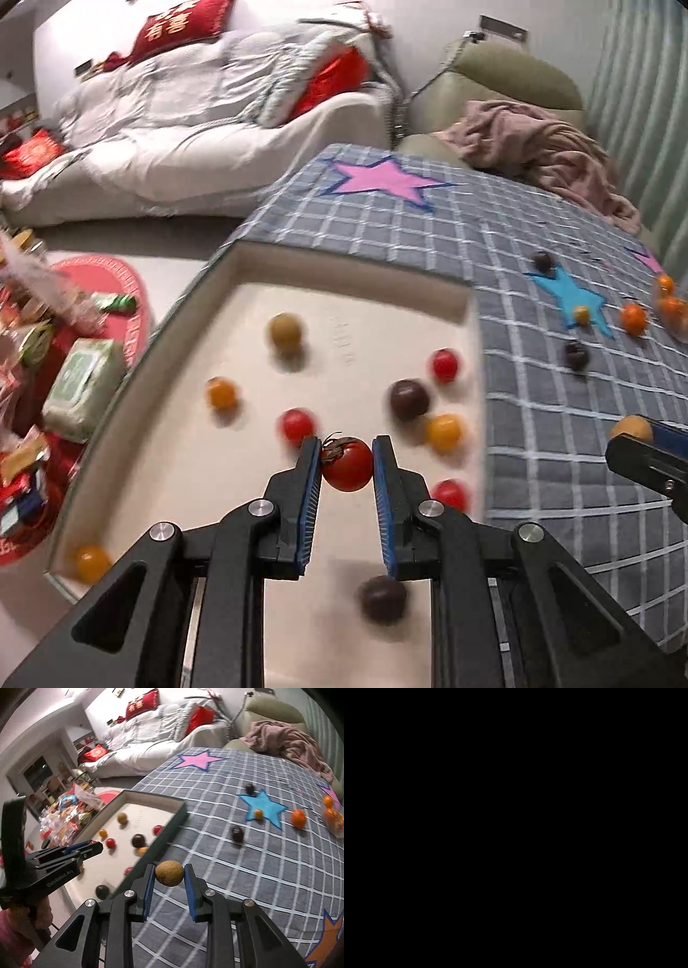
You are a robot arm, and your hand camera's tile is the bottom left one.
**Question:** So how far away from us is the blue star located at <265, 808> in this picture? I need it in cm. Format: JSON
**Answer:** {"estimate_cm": 22.9}

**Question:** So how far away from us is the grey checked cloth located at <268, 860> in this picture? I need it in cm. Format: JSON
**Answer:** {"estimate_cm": 16.6}

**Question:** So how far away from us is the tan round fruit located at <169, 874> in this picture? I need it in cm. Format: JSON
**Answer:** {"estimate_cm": 11.2}

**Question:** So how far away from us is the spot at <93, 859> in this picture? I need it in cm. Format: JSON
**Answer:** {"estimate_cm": 26.1}

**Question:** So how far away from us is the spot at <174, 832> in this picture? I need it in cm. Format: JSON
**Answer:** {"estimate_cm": 24.9}

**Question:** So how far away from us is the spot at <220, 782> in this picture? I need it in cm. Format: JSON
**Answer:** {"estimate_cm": 32.0}

